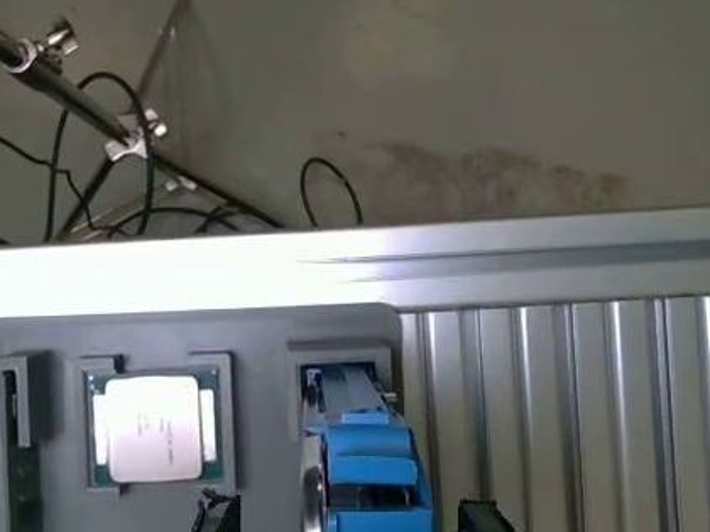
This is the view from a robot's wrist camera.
Pixel column 271, row 21 is how far from the camera? 114.2cm
Would you say pixel column 60, row 102 lies more than 88cm from where the camera is? No
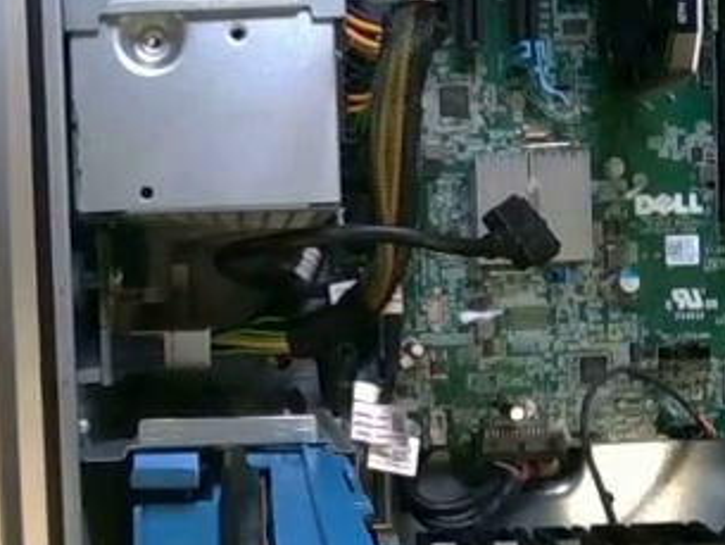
Pixel column 547, row 517 is how far from the camera? 38.8cm
Would you say pixel column 191, row 67 lies more than 50cm from where the camera is? No
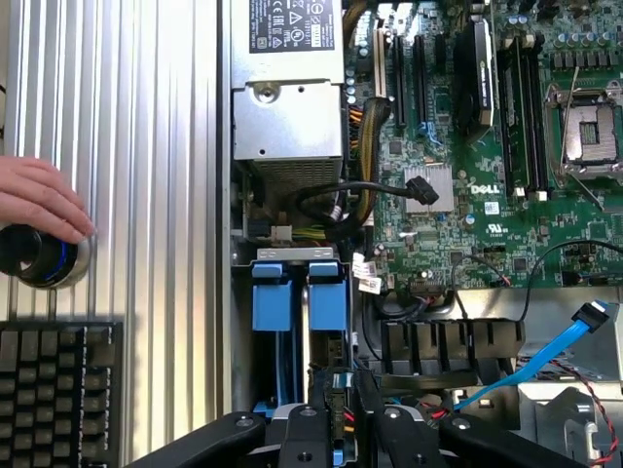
Pixel column 387, row 52 is how far from the camera? 36.6cm
Would you say pixel column 81, row 298 lies more than 20cm from where the camera is? Yes
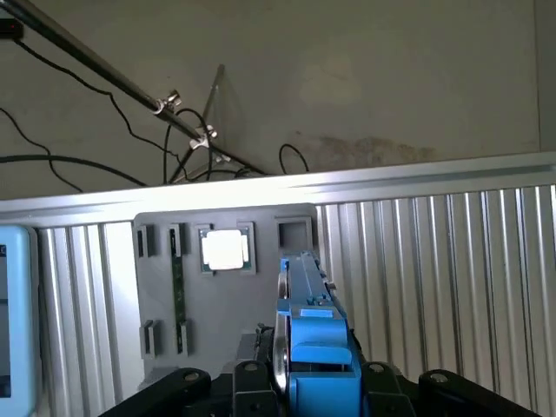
Pixel column 522, row 382 is how far from the camera? 38.9cm
Would you say pixel column 47, row 101 lies more than 200cm from where the camera is? No
